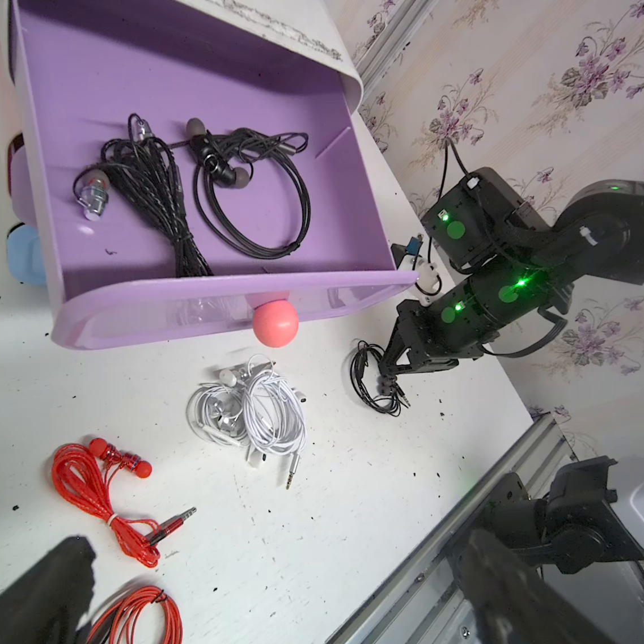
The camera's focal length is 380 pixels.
Is the pink knob at (275, 322) beyond where the jaws end up after a 8 inches advance along their pointing direction?
a) Yes b) No
Answer:
b
Say the move that gets the fingers lined up with the pink knob at (275, 322). [inches]
Answer:
Left 0.0 inches / up 0.3 inches.
